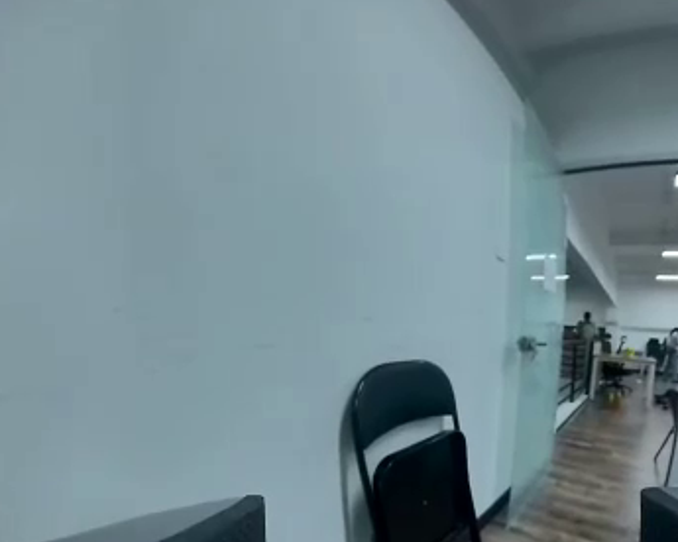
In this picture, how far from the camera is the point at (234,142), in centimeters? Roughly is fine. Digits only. 67
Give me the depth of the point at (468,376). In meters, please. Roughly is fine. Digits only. 1.06
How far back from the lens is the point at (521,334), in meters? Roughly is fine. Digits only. 1.17
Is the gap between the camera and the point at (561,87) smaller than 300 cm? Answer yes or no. Yes
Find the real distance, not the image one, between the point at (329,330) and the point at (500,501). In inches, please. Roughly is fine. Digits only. 57
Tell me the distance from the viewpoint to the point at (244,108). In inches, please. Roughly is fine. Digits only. 27
